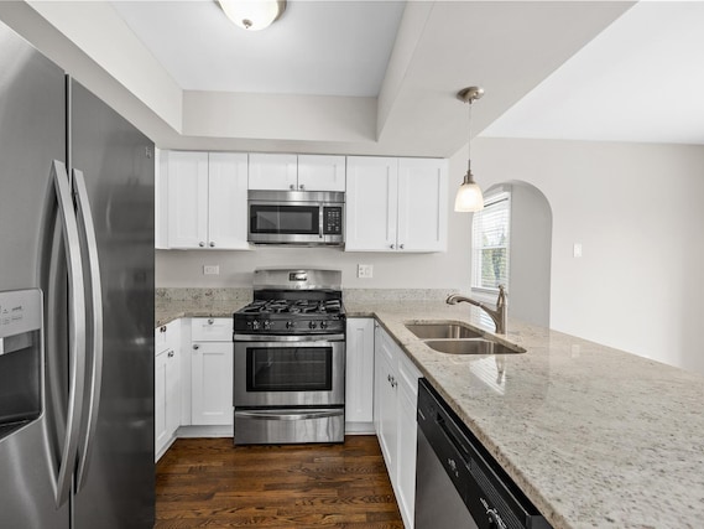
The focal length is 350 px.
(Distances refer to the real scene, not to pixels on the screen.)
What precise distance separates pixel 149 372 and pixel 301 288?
166 centimetres

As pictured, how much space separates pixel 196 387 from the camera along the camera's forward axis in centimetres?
250

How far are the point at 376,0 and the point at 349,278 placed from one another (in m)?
2.07

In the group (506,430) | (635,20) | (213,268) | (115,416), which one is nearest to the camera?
(506,430)

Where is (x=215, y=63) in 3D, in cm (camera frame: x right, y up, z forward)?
(-84, 123, 215)

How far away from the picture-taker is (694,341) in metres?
3.57

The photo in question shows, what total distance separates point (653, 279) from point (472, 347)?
2.88m

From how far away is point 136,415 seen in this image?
129 centimetres

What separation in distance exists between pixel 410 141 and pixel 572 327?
95.7 inches

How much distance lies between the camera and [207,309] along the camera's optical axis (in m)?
2.90

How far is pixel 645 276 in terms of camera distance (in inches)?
138

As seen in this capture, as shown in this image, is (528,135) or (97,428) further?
(528,135)

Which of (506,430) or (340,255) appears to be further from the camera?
(340,255)

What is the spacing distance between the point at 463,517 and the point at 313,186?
7.80 ft

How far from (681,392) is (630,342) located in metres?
3.07

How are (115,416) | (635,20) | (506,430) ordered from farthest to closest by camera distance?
(635,20)
(115,416)
(506,430)

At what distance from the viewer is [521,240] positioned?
13.5 feet

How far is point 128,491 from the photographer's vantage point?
1.23 m

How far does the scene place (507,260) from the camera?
4.38 meters

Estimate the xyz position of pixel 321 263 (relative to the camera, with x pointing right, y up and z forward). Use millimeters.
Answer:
(-279, 10, 3157)

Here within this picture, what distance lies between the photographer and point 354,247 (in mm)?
2876

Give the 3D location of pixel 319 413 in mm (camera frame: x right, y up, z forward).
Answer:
(-227, -1042, 2476)

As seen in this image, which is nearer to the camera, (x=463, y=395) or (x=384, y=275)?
(x=463, y=395)
